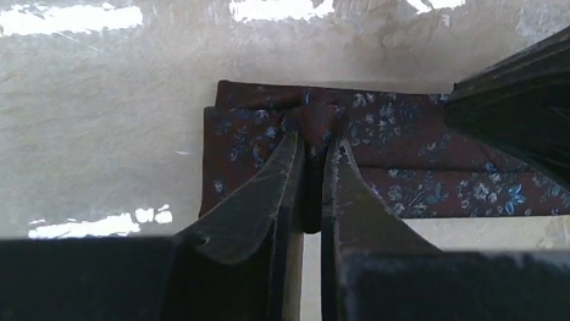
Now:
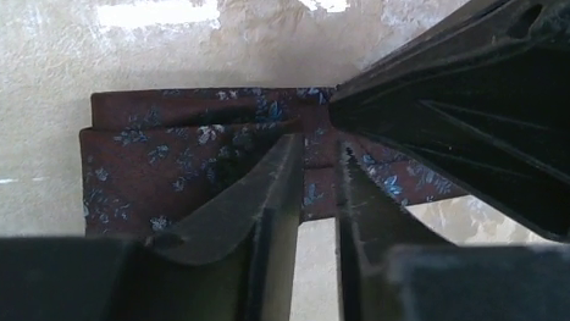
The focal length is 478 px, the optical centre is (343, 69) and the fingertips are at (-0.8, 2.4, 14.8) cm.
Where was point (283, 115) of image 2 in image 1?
[413, 118]
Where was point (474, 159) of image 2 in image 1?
out of view
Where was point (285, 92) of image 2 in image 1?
[418, 97]
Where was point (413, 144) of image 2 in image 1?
[536, 153]
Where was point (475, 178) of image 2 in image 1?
out of view
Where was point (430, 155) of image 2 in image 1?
[555, 167]
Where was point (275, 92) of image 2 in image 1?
[409, 96]
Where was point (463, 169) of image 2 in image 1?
out of view
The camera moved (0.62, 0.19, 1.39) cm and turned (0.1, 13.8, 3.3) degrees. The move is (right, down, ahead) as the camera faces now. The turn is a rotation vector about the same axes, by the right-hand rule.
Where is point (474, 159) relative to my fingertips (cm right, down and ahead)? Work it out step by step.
In image 1: out of view, so can't triangulate
Depth by eye ≈ 14.0 cm
Right of the camera = (x - centre x) * depth / focal length = (474 - 343) * 14.0 / 478 = 3.8 cm
Down from the camera = (y - centre y) * depth / focal length = (159 - 69) * 14.0 / 478 = 2.6 cm
Offset = (right, down, depth) - fingertips = (3.8, 2.6, 14.0) - (-0.8, 2.4, 14.8) = (4.6, 0.2, -0.8) cm
Between the fingers? maybe
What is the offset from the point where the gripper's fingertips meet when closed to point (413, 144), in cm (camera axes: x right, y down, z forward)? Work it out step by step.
In image 1: (536, 153)
Lens distortion: too large to triangulate
Depth by eye ≈ 14.7 cm
Right of the camera = (x - centre x) * depth / focal length = (413 - 343) * 14.7 / 478 = 2.2 cm
Down from the camera = (y - centre y) * depth / focal length = (144 - 69) * 14.7 / 478 = 2.3 cm
Offset = (right, down, depth) - fingertips = (2.2, 2.3, 14.7) - (-0.8, 2.4, 14.8) = (3.0, -0.1, -0.1) cm
Between the fingers? maybe
